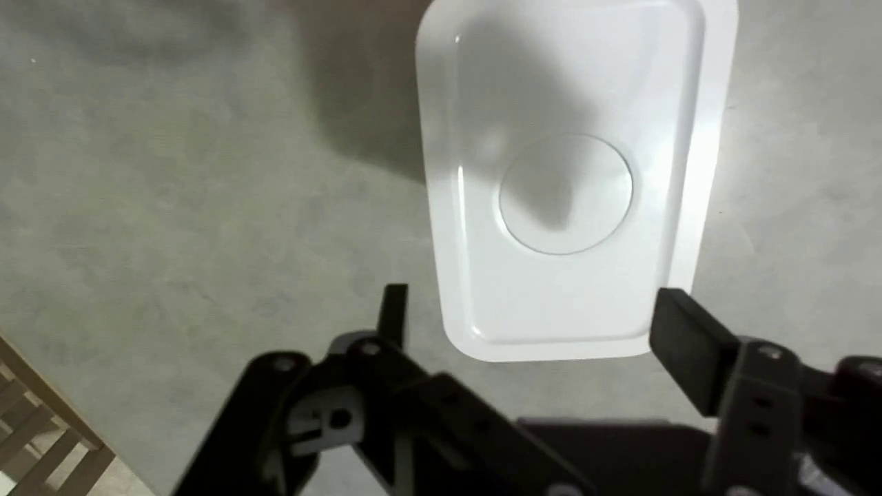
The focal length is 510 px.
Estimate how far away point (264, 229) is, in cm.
39.9
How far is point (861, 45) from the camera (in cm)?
31.8
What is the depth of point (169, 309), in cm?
44.5
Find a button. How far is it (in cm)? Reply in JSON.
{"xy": [579, 200], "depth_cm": 19.7}
